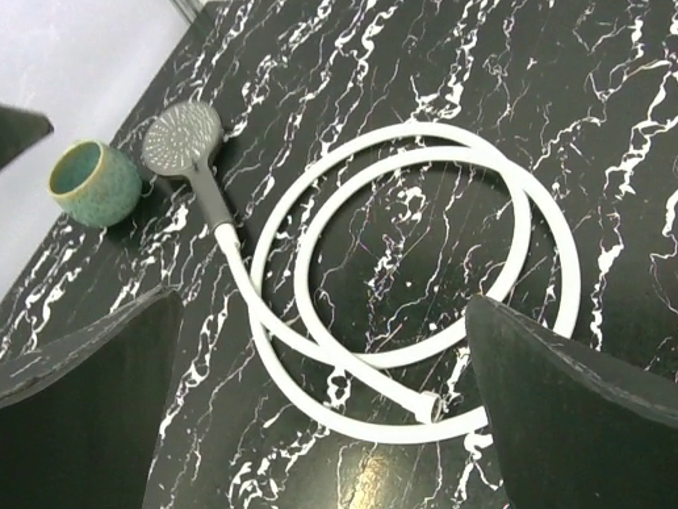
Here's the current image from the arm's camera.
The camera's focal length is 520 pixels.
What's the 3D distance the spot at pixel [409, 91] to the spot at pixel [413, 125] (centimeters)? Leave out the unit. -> 7
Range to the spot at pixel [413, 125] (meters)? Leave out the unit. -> 0.56
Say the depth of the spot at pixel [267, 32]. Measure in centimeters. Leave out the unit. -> 78
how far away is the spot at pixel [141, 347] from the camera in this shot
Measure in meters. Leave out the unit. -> 0.12
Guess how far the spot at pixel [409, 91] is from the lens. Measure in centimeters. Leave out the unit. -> 60
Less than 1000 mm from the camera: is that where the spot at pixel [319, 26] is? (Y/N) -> Y.
